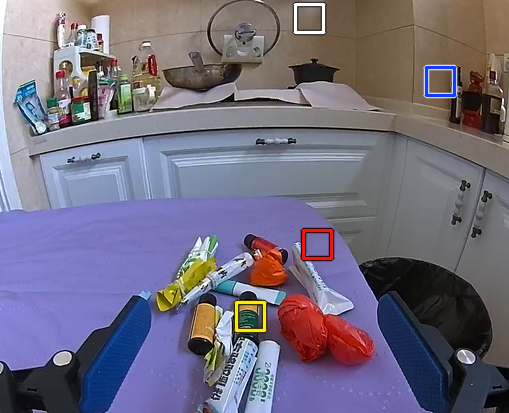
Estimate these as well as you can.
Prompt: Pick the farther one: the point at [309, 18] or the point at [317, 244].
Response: The point at [309, 18] is further.

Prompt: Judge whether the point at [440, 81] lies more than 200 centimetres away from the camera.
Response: no

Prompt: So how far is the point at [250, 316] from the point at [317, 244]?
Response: approx 18.8 centimetres

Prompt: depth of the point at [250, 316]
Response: It's roughly 25.5 centimetres from the lens.

